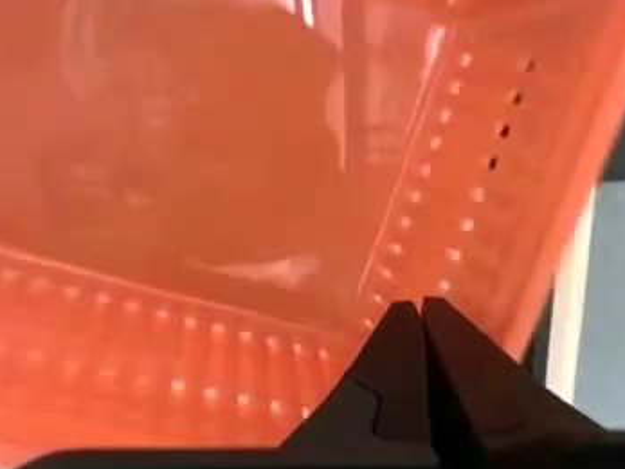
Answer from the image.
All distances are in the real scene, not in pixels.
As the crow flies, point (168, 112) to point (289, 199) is 4.8 centimeters.
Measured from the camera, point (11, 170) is 18.2 centimeters away.
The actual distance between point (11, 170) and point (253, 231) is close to 7.6 centimeters.
